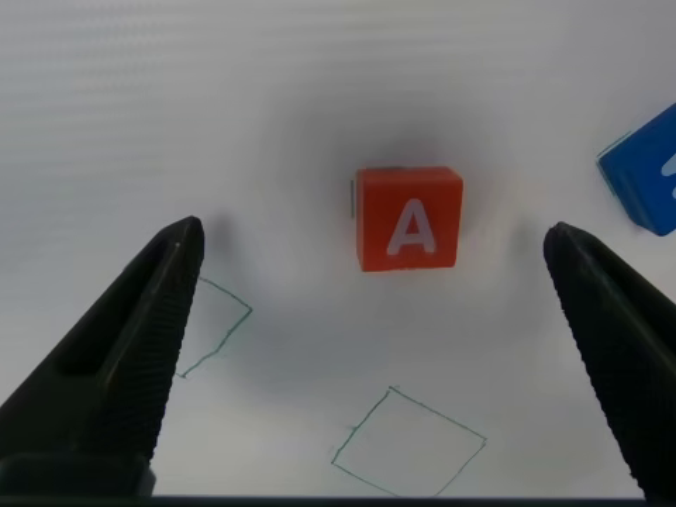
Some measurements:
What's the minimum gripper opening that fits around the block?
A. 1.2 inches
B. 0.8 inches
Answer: A.
